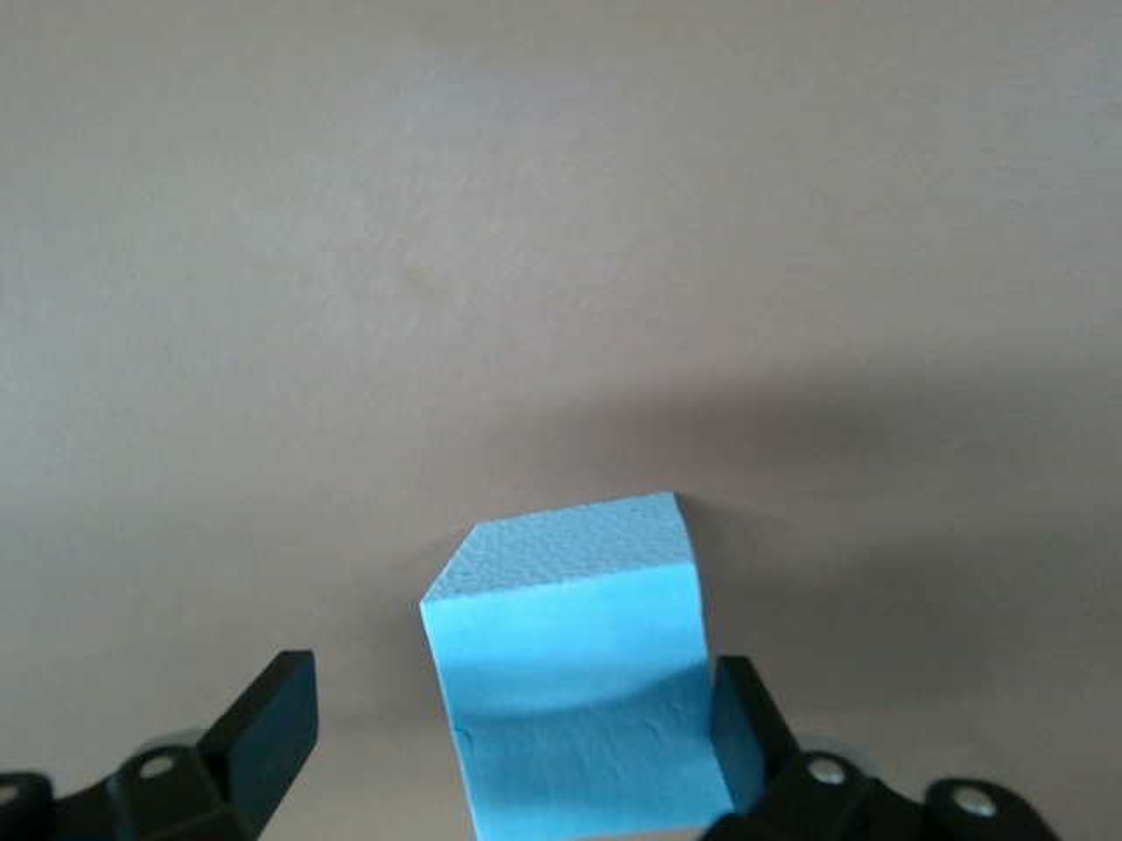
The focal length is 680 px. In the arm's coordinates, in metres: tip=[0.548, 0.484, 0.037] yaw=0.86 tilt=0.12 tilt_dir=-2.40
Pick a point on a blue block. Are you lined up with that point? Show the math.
Blue block: pixel (582, 684)
Going straight down, the gripper lands at: (520, 670)
Gap right in the picture ≈ 0.017 m
Gap up in the picture ≈ 0.008 m (measured in the arm's xy plane; from this camera angle, the point appears below the landing spot)
Picture right, in the arm's axes = (cos(yaw), sin(yaw)) = (cos(0.86), sin(0.86)) = (0.652, 0.758)
Picture up, in the arm's axes = (-sin(yaw), cos(yaw)) = (-0.758, 0.652)
Move = gap right × picture right + gap up × picture up = 0.017 × (0.652, 0.758) + 0.008 × (-0.758, 0.652) = (0.005, 0.018) m
New position = tip + move = (0.548, 0.484) + (0.005, 0.018) = (0.553, 0.502) m
Distance to move = √(0.005² + 0.018²) = 0.019 m
Lined up (within 0.02 m)? 0.019 < 0.02, so yes
